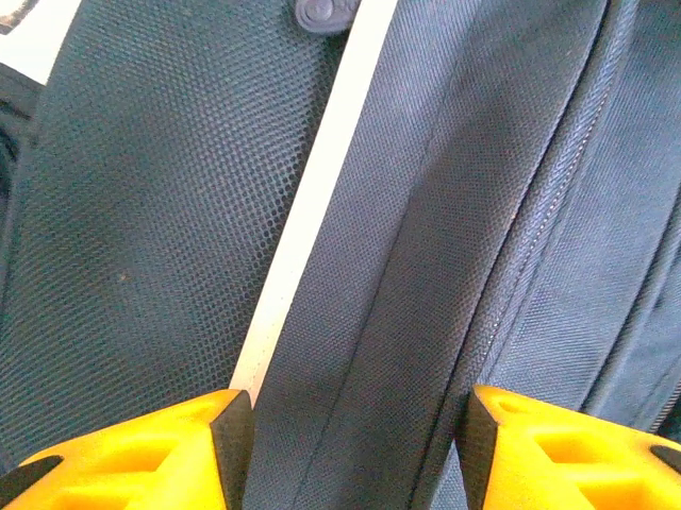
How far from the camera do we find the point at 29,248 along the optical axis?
0.115 metres

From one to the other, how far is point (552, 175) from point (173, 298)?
101 mm

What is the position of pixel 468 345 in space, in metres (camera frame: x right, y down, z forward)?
(0.028, 0.020, 0.092)

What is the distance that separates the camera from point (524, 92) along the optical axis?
0.099 meters

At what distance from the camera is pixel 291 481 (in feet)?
0.402

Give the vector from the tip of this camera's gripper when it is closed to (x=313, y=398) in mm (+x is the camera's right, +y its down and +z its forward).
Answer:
(-11, 8, 28)

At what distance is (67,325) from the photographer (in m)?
0.117

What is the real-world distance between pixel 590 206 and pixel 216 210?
11.2cm

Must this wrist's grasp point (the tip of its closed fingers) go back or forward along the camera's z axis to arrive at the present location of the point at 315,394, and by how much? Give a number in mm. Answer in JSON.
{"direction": "forward", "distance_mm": 28}

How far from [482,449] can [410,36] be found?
10.0 centimetres

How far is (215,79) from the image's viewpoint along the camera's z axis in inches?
4.29

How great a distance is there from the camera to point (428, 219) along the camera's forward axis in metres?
0.112

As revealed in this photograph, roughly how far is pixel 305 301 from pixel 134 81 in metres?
0.074

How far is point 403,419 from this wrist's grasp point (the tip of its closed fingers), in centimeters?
1.9

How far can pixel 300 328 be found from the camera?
11.9 cm

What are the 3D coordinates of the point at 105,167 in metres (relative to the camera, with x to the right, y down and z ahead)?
(-0.065, -0.024, 0.112)

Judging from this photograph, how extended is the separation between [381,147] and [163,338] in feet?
0.263

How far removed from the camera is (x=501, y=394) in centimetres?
8.4

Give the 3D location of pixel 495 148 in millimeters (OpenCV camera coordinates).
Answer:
(37, -26, 100)

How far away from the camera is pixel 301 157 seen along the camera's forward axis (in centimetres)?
11.3

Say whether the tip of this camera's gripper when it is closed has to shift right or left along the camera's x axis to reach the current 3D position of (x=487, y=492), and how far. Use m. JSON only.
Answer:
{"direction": "right", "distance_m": 0.024}
